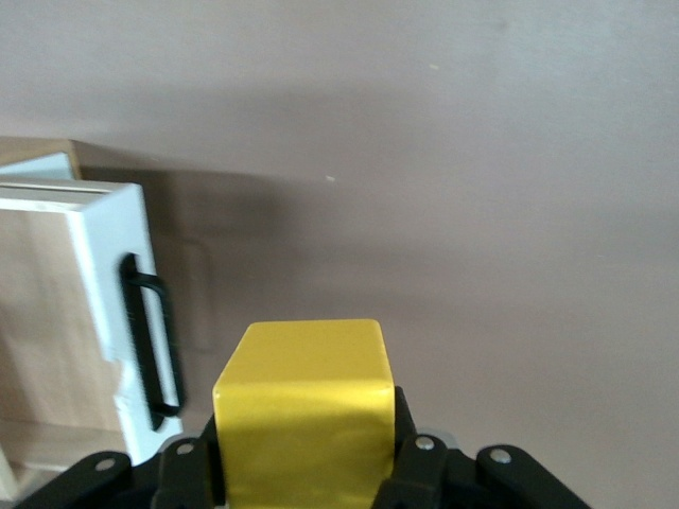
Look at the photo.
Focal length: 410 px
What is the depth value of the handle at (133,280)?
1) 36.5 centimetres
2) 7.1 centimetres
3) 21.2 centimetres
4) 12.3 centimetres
1) 36.5 centimetres

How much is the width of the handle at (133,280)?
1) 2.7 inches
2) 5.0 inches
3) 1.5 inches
3) 1.5 inches

